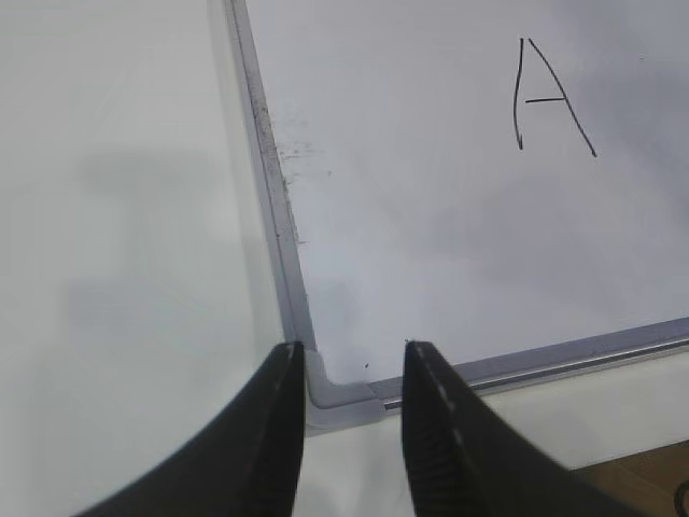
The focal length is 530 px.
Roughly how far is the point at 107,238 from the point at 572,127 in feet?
1.127

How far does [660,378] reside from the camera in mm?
317

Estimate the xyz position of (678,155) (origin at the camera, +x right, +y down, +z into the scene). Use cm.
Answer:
(25.0, -6.4, 40.0)

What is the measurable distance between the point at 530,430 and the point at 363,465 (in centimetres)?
9.6

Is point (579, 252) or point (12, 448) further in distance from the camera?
point (579, 252)

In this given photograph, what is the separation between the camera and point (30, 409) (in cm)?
28.6

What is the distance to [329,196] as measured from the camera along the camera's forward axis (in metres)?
0.365

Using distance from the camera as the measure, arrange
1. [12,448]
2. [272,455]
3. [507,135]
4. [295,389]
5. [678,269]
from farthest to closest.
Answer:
[507,135] → [678,269] → [12,448] → [295,389] → [272,455]

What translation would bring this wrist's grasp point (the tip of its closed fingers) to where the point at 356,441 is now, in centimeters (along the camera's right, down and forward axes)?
(0.4, 7.3, 16.8)

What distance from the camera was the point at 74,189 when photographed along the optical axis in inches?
14.15

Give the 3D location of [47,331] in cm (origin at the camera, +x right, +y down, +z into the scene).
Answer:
(-17.1, 5.2, 30.9)

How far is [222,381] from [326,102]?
0.222 m

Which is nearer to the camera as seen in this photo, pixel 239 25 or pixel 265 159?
pixel 265 159

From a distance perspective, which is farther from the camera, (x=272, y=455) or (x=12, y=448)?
(x=12, y=448)

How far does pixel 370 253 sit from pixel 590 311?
141 millimetres

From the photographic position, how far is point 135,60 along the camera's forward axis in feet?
1.389

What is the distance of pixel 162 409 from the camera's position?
0.951ft

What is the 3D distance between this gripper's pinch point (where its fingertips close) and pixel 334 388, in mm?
185

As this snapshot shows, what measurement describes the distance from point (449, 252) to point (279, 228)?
0.113m

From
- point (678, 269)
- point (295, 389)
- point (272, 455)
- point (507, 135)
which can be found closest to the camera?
point (272, 455)

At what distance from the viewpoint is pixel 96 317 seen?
0.314 meters

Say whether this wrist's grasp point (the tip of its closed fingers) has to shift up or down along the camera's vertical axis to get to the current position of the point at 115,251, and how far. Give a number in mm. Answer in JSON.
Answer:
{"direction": "up", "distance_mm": 28}

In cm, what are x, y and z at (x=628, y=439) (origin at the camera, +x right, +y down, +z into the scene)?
(15.8, 11.1, 29.8)

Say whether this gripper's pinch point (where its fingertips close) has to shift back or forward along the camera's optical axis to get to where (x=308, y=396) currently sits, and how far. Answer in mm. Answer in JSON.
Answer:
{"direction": "forward", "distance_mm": 175}

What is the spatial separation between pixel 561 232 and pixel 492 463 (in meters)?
0.316

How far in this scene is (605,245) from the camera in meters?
0.357

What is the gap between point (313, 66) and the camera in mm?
427
